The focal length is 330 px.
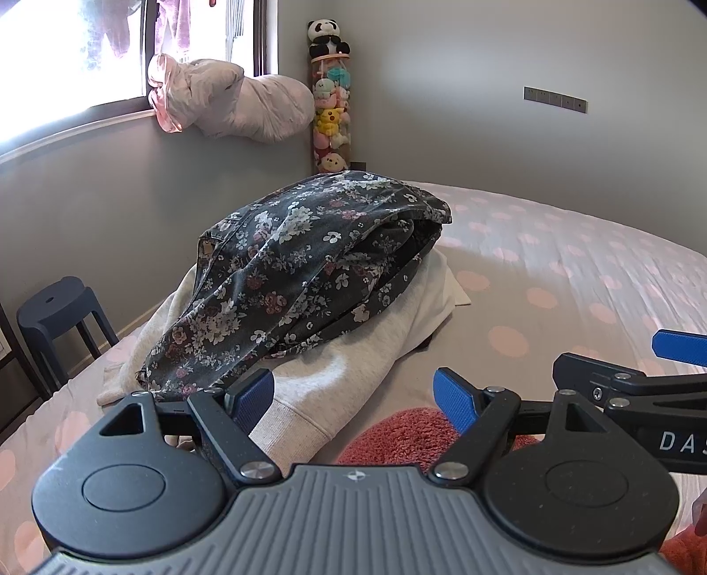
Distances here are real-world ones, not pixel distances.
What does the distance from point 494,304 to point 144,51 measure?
1.64m

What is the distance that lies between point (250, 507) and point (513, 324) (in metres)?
0.57

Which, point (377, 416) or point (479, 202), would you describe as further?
point (479, 202)

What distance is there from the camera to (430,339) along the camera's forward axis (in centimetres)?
49.6

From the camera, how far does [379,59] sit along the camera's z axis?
1.82m

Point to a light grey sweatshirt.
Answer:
[354, 381]

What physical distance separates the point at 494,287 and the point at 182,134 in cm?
142.0

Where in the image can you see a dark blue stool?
(58, 309)

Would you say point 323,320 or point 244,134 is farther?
point 244,134

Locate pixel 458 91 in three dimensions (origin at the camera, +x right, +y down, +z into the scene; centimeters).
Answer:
(66.2, -130.2, 175.2)

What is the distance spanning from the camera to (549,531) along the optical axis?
0.04 m

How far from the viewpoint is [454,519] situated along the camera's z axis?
0.151ft

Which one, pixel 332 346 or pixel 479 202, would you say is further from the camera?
pixel 479 202

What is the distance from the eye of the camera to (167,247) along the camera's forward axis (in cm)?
135.1

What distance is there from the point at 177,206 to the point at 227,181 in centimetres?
34.7

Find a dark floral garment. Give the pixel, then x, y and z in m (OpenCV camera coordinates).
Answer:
[309, 270], at (-0.048, -0.027, 0.347)

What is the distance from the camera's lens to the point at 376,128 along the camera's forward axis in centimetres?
210.0

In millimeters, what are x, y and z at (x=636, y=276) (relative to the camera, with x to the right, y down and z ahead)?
(809, -53, 693)

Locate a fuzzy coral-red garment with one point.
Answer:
(398,438)

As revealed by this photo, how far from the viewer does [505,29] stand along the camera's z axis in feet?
4.62

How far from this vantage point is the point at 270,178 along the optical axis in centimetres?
189.2
